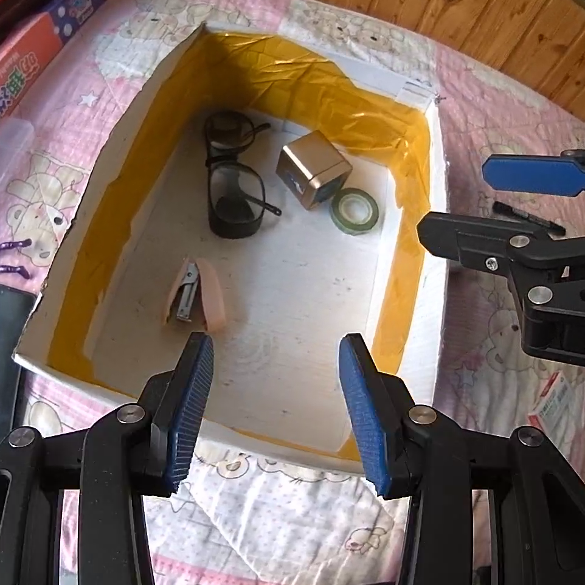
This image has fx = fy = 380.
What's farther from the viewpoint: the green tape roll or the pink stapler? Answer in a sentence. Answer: The green tape roll lies farther out.
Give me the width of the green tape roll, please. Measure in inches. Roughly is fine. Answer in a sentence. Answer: My estimate is 2 inches.
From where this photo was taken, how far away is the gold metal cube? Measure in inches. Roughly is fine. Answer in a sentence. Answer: It's 13 inches away.
